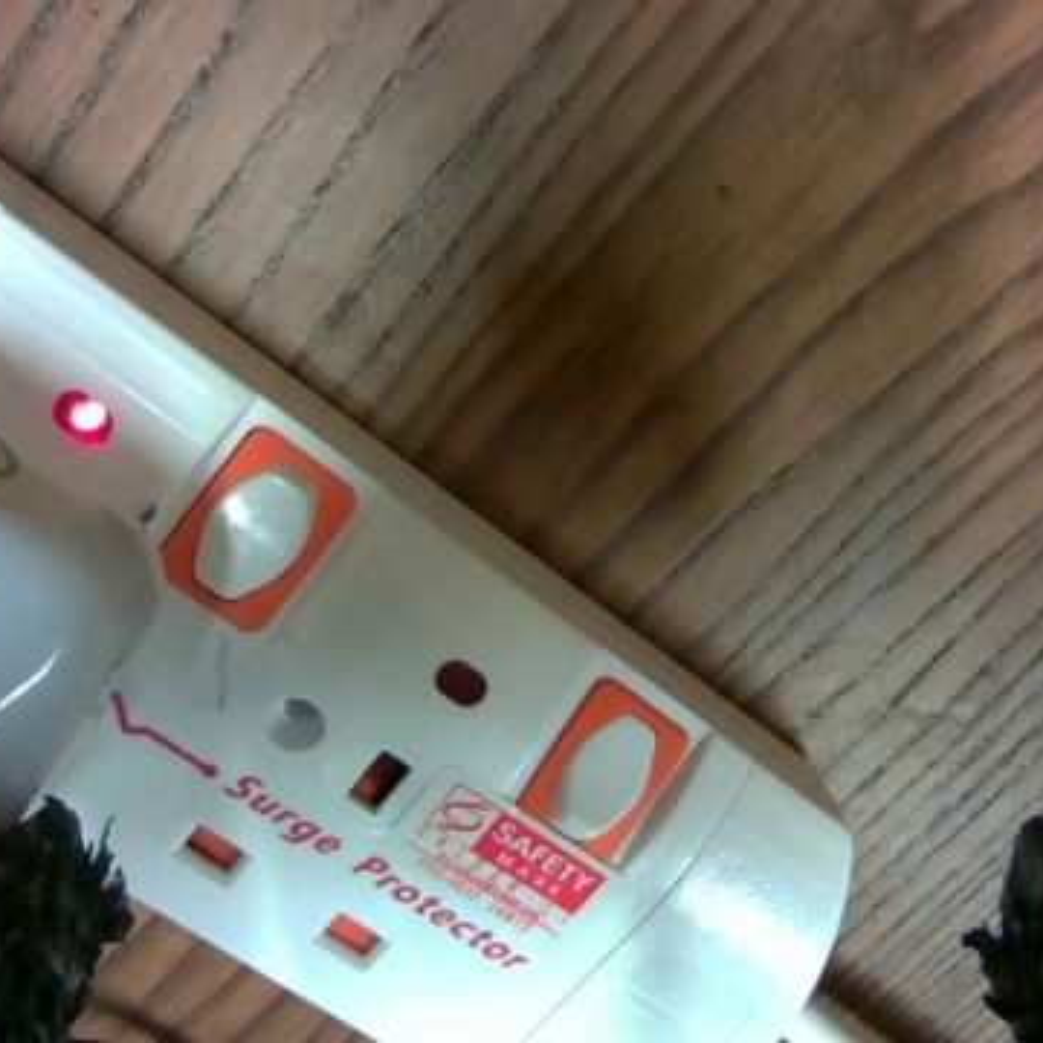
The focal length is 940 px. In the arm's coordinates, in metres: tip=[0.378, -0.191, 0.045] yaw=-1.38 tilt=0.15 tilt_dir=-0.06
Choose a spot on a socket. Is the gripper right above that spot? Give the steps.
Socket: at (592, 696)
Going straight down, the gripper lands at: (545, 729)
Gap right in the image ≈ 0.006 m
Gap up in the image ≈ 0.003 m
Image right, in the arm's axes = (cos(yaw), sin(yaw)) = (cos(-1.38), sin(-1.38)) = (0.190, -0.982)
Image up, in the arm's axes = (-sin(yaw), cos(yaw)) = (0.982, 0.190)
Move = gap right * image right + gap up * image up = 0.006 * (0.190, -0.982) + 0.003 * (0.982, 0.190) = (0.004, -0.005) m
Goal = tip + move = (0.378, -0.191) + (0.004, -0.005) = (0.382, -0.196) m
Distance to move = sqrt(0.004^2 + (-0.005)^2) = 0.006 m
Lined up (within 0.02 m)? 0.006 < 0.02, so yes
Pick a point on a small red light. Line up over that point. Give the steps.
Small red light: at (88, 421)
Going straight down, the gripper lands at: (545, 729)
Gap right in the image ≈ -0.054 m
Gap up in the image ≈ 0.040 m
Image right, in the arm's axes = (cos(yaw), sin(yaw)) = (cos(-1.38), sin(-1.38)) = (0.190, -0.982)
Image up, in the arm's axes = (-sin(yaw), cos(yaw)) = (0.982, 0.190)
Move = gap right * image right + gap up * image up = -0.054 * (0.190, -0.982) + 0.040 * (0.982, 0.190) = (0.029, 0.061) m
Goal = tip + move = (0.378, -0.191) + (0.029, 0.061) = (0.407, -0.130) m
Distance to move = sqrt(0.029^2 + 0.061^2) = 0.068 m
Lined up before moving (within 0.02 m)? 0.068 >= 0.02, so no
